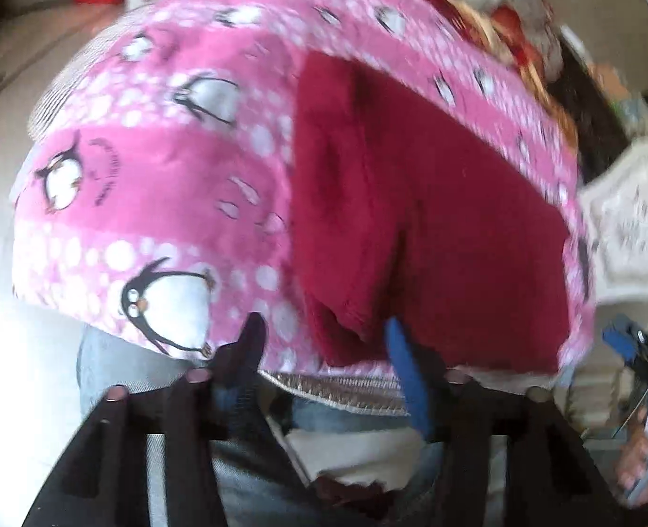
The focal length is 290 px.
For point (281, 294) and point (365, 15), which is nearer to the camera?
point (281, 294)

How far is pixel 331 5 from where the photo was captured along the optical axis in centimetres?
26.4

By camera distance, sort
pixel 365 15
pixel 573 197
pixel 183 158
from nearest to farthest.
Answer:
pixel 183 158 < pixel 365 15 < pixel 573 197

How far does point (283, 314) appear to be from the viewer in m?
0.160

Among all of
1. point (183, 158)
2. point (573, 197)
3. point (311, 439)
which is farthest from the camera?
point (311, 439)

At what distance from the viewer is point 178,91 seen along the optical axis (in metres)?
0.157

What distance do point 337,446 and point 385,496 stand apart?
39.9 cm

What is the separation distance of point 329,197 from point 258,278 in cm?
6.9

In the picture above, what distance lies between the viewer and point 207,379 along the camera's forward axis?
0.248ft

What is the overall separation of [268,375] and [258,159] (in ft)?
0.450

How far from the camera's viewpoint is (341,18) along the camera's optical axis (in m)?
0.269

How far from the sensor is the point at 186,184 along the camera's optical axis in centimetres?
14.7

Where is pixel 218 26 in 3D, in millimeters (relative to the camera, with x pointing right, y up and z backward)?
(-101, 222, -194)

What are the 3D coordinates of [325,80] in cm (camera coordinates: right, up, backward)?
(0.1, 14.2, -19.4)

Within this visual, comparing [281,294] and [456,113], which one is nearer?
[281,294]

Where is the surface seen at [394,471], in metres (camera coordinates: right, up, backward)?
(0.210, -0.631, -0.698)

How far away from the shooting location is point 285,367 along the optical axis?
156 millimetres

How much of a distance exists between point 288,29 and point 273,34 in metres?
0.023

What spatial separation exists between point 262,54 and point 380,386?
0.935 feet

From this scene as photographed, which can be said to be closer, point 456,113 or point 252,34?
point 252,34

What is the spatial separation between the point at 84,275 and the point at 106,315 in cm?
2.6

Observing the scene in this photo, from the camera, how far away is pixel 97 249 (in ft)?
0.399

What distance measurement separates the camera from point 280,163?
19.0cm
